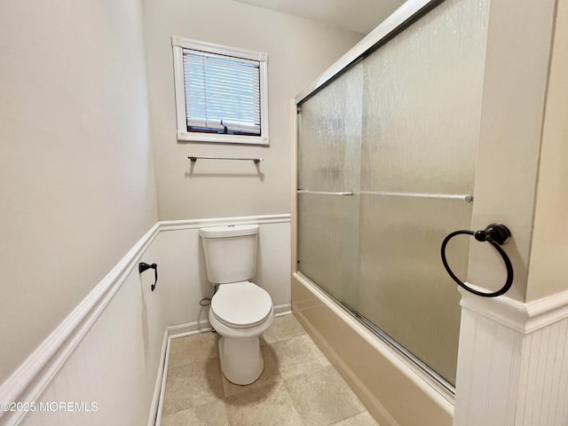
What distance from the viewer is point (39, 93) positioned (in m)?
0.40

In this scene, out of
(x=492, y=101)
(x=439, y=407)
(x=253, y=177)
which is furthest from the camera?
(x=253, y=177)

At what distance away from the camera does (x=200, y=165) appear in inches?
67.5

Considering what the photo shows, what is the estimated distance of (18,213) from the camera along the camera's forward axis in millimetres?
333

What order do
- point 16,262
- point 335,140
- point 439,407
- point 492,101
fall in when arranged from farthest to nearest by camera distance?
1. point 335,140
2. point 439,407
3. point 492,101
4. point 16,262

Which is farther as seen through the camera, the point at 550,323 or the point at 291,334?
the point at 291,334

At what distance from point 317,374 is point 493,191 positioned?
4.35 ft

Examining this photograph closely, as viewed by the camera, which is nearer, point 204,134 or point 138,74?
point 138,74

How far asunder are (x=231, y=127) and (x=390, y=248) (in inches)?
52.7

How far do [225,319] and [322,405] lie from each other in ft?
2.12

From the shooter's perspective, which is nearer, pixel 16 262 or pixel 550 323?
pixel 16 262

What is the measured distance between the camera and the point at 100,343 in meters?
0.57

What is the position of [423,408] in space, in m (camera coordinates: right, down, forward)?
(0.52, 0.73, 0.91)

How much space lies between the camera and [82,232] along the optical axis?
0.52 metres

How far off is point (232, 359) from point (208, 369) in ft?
0.79

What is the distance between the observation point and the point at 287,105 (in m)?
1.89

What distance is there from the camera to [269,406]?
121cm

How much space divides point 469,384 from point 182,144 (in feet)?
6.00

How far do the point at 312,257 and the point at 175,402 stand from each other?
1163 millimetres

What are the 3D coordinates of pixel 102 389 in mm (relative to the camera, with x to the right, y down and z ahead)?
(-421, 409, 562)

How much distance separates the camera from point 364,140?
50.2 inches

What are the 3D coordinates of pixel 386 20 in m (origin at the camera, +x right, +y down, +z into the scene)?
(0.44, -0.83, 1.05)

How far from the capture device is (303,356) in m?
1.55
